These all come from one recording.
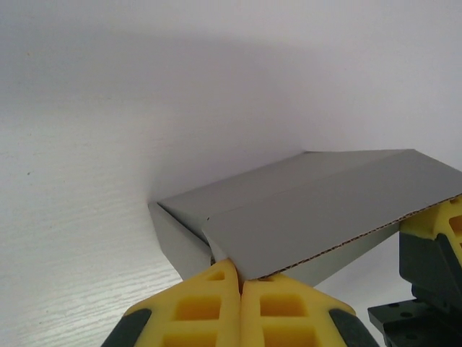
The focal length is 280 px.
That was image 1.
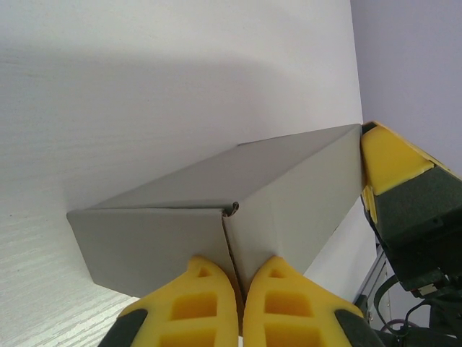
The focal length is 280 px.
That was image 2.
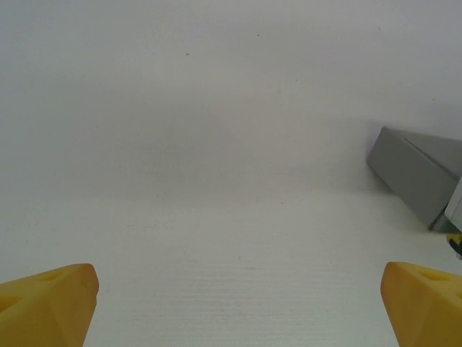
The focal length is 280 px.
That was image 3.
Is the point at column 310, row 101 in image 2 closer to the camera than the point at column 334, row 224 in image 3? no
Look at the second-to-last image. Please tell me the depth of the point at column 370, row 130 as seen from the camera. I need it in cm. 16.7
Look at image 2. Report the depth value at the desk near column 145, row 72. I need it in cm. 17.5
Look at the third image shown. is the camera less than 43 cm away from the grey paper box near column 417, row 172 yes
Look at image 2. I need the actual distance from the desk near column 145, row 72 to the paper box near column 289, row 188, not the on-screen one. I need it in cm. 12.5
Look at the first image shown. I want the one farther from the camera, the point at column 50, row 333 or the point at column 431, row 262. point at column 50, row 333
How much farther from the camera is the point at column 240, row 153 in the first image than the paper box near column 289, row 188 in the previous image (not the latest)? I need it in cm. 13.4
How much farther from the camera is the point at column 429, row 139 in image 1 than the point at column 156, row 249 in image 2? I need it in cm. 27.2
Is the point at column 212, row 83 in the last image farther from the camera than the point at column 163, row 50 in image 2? yes
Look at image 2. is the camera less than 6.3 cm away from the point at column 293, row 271 no
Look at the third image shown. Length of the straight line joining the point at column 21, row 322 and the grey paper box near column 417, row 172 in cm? 25.8
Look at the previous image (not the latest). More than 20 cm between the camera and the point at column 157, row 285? no
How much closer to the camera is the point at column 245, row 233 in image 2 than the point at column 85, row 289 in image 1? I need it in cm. 10.8
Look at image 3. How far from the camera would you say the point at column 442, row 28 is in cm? 37.8
